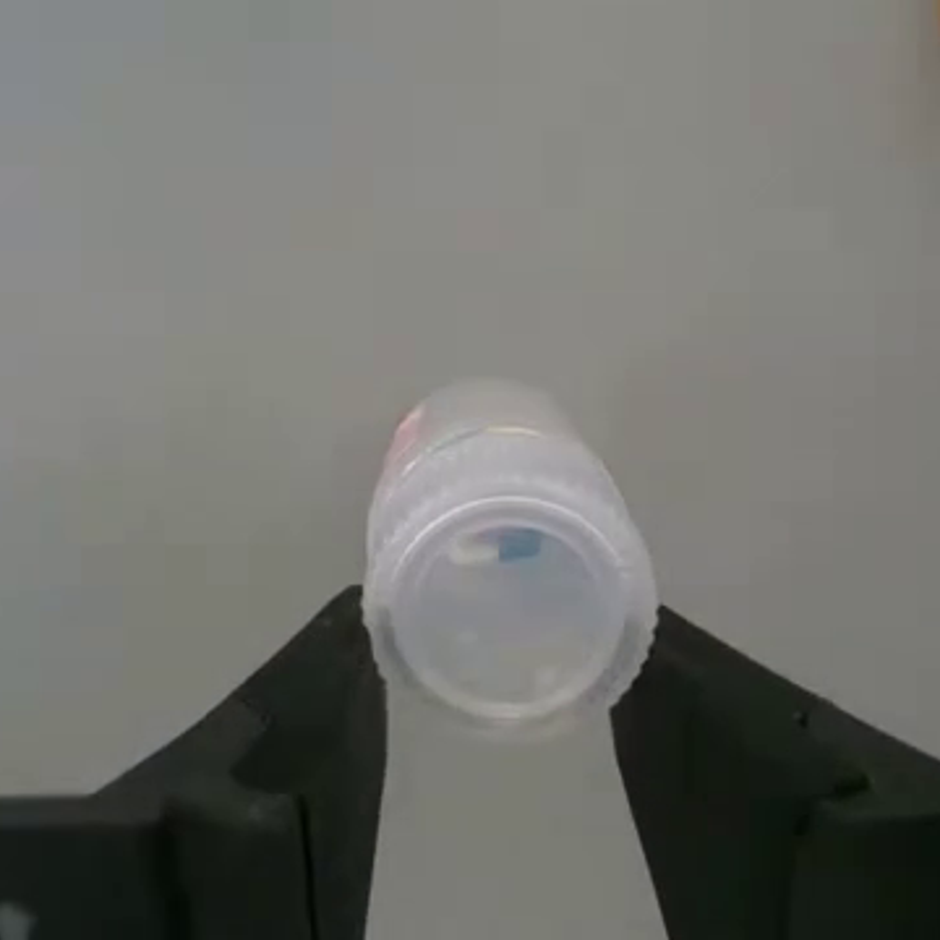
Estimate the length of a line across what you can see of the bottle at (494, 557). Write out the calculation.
True span ≈ 2.8 cm
Endpoints: (369, 557), (648, 557)
Span in the image = 648 − 369 = 279 px
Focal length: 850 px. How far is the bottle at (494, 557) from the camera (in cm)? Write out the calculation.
Depth = focal length × true span / span in the image = 850 × 2.8 / 279 = 8.5 cm
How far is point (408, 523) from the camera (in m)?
0.086
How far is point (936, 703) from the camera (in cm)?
20.9
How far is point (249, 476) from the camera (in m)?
0.183
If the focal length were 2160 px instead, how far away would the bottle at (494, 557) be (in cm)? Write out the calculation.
Depth = focal length × true span / span in the image = 2160 × 2.8 / 279 = 21.7 cm
